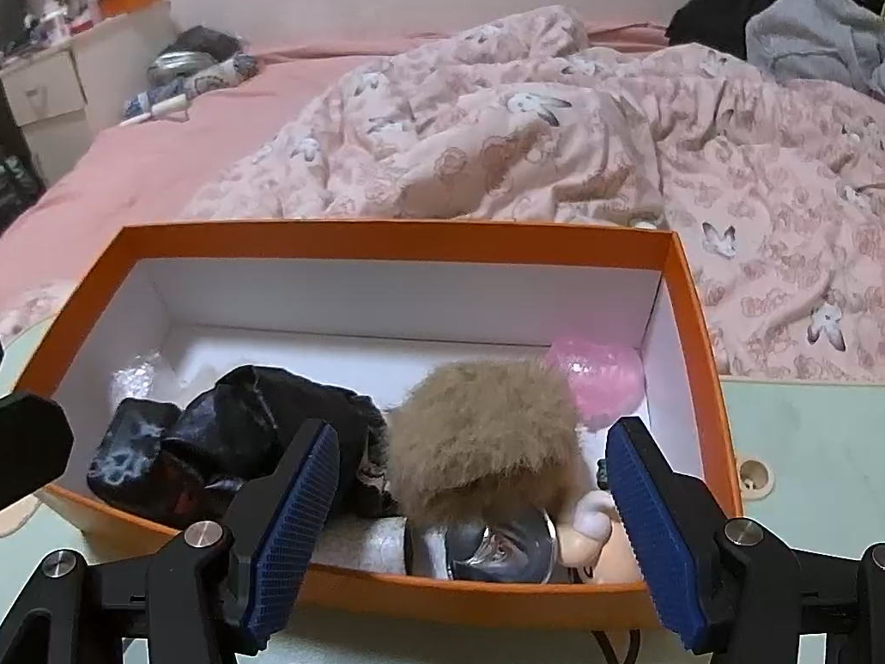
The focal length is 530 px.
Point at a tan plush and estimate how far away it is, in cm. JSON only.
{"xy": [482, 437], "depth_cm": 13.2}
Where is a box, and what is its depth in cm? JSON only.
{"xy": [364, 306], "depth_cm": 21.9}
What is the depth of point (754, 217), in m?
0.58
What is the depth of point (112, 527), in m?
0.12
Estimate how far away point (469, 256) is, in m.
0.20
